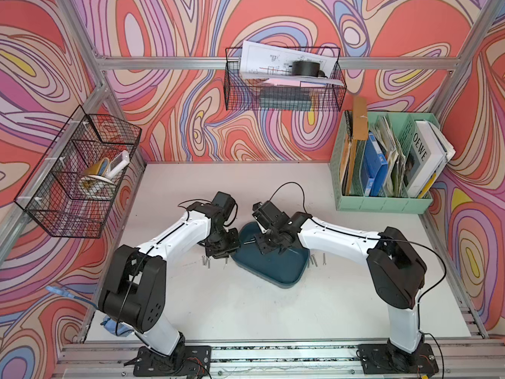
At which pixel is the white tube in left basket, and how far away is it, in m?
(117, 164), 0.756 m
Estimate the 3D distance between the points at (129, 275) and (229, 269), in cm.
45.0
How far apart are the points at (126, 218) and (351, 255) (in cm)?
88.5
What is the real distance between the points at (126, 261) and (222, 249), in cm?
34.3
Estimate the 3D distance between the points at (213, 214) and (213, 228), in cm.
3.7
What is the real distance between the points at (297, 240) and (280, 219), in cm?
8.9
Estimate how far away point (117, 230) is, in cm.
106.6
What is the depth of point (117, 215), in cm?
107.5
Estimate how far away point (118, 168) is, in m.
0.754
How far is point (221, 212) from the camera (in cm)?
71.9
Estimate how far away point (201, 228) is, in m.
0.610
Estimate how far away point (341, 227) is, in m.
0.597
